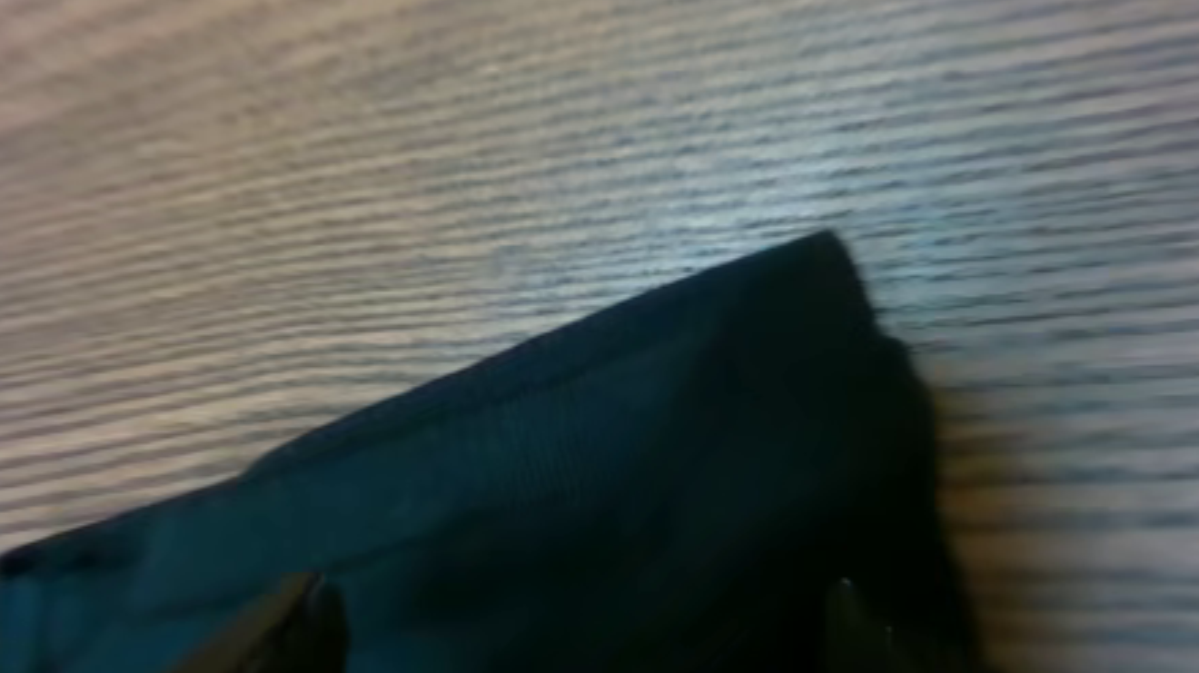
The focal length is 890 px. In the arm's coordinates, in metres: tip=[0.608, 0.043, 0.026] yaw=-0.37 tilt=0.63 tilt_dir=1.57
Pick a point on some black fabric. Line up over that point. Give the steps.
Black fabric: at (581, 519)
Going straight down, the gripper lands at: (625, 583)
Error right in the image ≈ -0.006 m
Error up in the image ≈ 0.008 m
Image right, in the arm's axes = (cos(yaw), sin(yaw)) = (cos(-0.37), sin(-0.37)) = (0.932, -0.362)
Image up, in the arm's axes = (-sin(yaw), cos(yaw)) = (0.362, 0.932)
Move = error right × image right + error up × image up = -0.006 × (0.932, -0.362) + 0.008 × (0.362, 0.932) = (-0.003, 0.010) m
Target = tip + move = (0.608, 0.043) + (-0.003, 0.010) = (0.605, 0.053) m
Distance to move = √((-0.003)² + 0.010²) = 0.010 m
Already lined up (within 0.02 m)? 0.010 < 0.02, so yes
